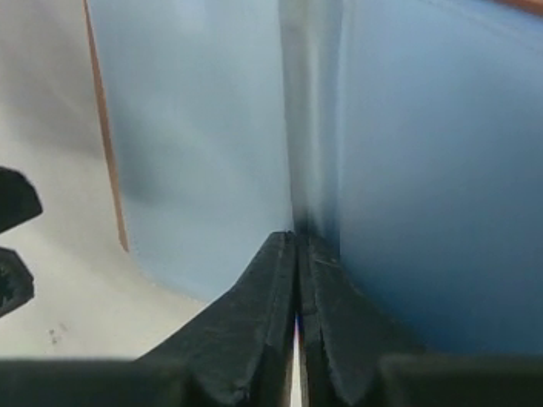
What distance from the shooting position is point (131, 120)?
6.67 inches

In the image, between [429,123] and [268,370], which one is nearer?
[268,370]

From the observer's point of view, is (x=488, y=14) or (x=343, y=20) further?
(x=343, y=20)

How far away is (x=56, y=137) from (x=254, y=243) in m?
0.09

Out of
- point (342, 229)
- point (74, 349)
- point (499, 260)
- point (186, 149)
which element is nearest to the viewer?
point (499, 260)

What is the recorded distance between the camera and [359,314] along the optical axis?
96 millimetres

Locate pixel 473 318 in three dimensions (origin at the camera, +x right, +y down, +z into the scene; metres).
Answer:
(0.036, 0.021, 0.120)

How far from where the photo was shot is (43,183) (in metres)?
0.24

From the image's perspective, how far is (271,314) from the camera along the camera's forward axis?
3.81 inches

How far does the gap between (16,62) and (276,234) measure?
12.0 centimetres

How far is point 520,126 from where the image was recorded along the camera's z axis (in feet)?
0.33

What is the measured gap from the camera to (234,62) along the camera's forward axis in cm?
13.9

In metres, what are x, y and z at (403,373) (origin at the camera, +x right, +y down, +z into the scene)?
(0.007, 0.008, 0.033)

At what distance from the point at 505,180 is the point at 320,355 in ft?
0.14

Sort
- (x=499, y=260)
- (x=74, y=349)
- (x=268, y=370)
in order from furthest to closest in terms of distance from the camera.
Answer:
1. (x=74, y=349)
2. (x=499, y=260)
3. (x=268, y=370)

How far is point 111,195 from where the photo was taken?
0.21 metres

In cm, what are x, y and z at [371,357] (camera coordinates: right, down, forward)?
(1.2, 1.8, 8.0)

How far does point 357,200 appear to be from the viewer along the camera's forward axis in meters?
0.13

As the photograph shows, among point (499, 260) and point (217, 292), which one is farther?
point (217, 292)

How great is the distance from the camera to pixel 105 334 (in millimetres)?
256

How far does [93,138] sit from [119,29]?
5.4cm

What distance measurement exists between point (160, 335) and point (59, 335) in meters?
0.08

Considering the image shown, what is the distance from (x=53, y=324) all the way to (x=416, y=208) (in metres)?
0.21
